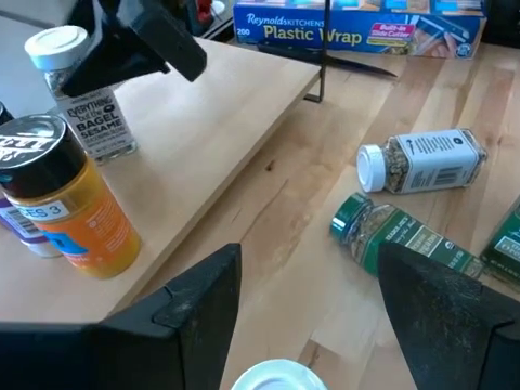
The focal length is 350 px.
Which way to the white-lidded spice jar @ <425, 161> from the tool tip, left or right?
Right.
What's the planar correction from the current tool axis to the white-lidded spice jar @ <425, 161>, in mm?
122mm right, 20mm down.
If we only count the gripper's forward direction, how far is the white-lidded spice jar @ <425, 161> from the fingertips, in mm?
205mm.
